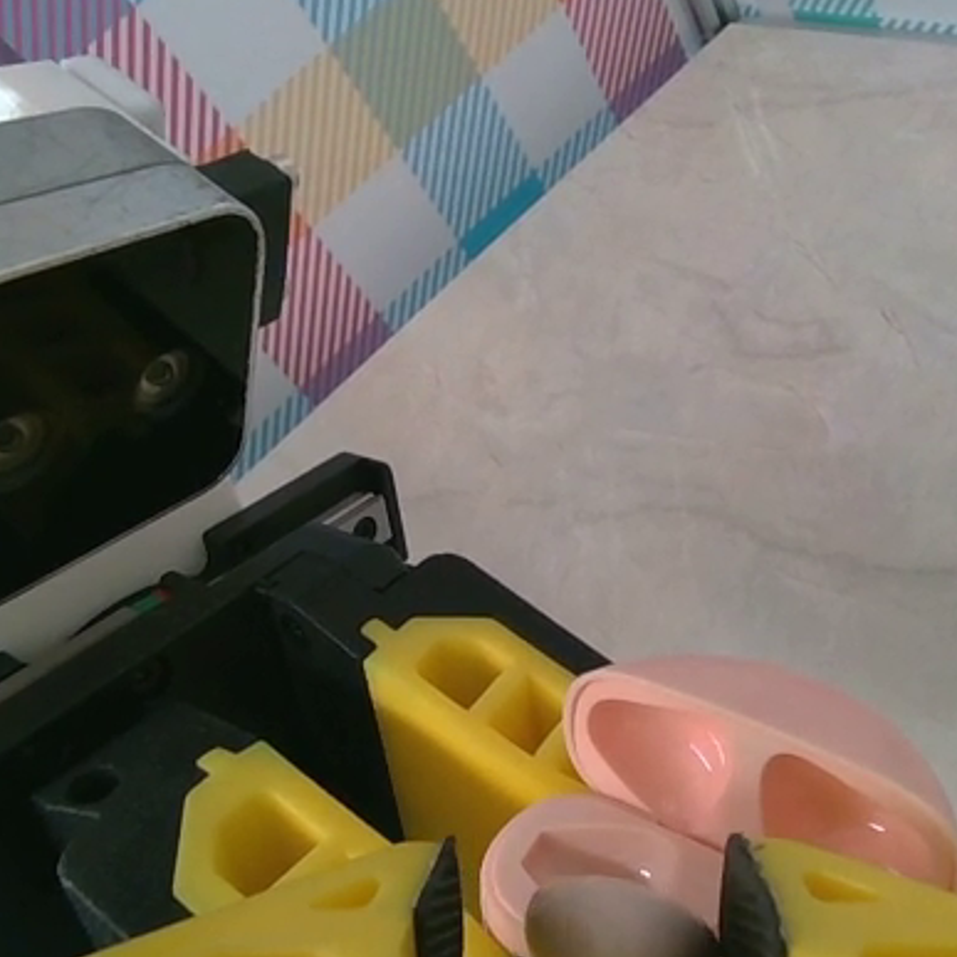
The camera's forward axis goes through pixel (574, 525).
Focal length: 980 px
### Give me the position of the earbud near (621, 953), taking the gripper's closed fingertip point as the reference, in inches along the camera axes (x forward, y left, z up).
(0.2, -0.1, -0.3)

